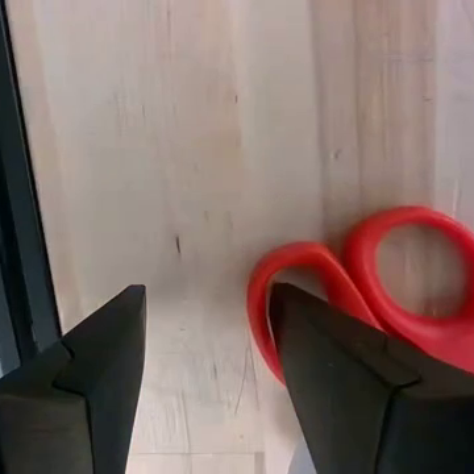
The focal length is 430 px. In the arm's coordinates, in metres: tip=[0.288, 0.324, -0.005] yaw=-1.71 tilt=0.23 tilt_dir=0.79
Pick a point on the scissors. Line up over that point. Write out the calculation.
Scissors: at (457, 337)
Spot straight below the gripper: (219, 306)
Error right in the picture ≈ 0.055 m
Error up in the picture ≈ -0.003 m
Picture right, in the arm's axes = (cos(yaw), sin(yaw)) = (cos(-1.71), sin(-1.71)) = (-0.139, -0.990)
Picture up, in the arm's axes = (-sin(yaw), cos(yaw)) = (0.990, -0.139)
Move = error right × picture right + error up × picture up = 0.055 × (-0.139, -0.990) + (-0.003) × (0.990, -0.139) = (-0.011, -0.054) m
New position = tip + move = (0.288, 0.324) + (-0.011, -0.054) = (0.277, 0.270) m
Length of the move = √((-0.011)² + (-0.054)²) = 0.055 m
Lined up before the move (within 0.02 m)? 0.055 ≥ 0.02, so no
